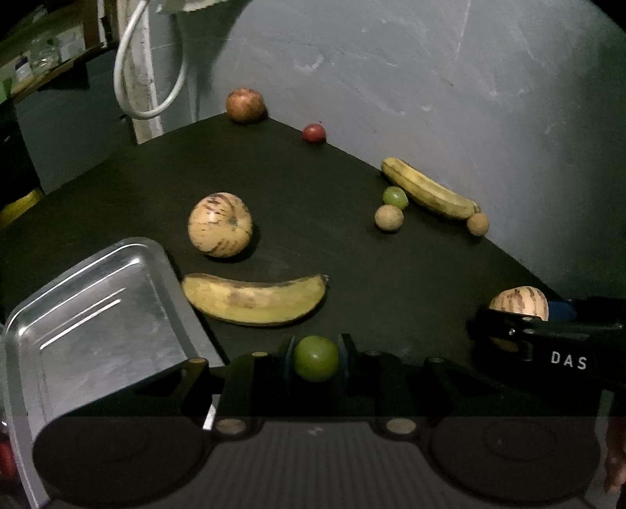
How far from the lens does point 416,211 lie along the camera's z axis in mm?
314

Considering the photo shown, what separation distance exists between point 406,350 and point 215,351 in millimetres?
137

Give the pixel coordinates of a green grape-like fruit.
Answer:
[395,196]

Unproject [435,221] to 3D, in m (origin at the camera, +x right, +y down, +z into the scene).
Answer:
(0.134, -0.054, 0.306)

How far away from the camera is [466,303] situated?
237mm

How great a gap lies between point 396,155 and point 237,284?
0.860 feet

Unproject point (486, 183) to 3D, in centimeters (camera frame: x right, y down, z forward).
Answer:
(18.7, -9.5, 27.2)

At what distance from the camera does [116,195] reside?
291 mm

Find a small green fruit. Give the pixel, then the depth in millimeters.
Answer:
[316,363], 136 millimeters

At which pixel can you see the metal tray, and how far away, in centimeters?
[98,325], 18.7 centimeters

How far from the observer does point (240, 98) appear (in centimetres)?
38.9

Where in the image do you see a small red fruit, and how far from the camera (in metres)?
(313, 132), 0.380 metres

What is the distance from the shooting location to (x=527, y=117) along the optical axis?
0.196 meters

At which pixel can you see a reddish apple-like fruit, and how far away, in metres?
[245,105], 0.394 metres

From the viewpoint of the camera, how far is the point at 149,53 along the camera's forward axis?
43.9 centimetres

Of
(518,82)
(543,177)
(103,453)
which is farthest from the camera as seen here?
(543,177)

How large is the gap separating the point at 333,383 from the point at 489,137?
0.278m

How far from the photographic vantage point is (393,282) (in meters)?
0.246

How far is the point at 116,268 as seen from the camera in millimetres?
221

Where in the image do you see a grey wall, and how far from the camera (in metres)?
[430, 78], 0.246 metres

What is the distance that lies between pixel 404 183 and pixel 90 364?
356mm

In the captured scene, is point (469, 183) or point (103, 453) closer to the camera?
point (103, 453)

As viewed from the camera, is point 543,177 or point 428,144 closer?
point 543,177
